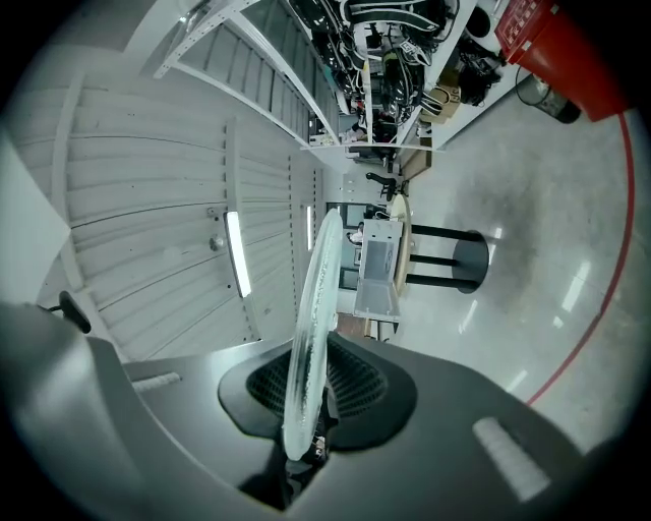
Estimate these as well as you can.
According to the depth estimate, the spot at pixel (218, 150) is 1.7 metres from the camera.
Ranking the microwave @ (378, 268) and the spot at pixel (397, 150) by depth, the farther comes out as the spot at pixel (397, 150).
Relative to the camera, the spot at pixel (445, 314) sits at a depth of 1.6 metres.
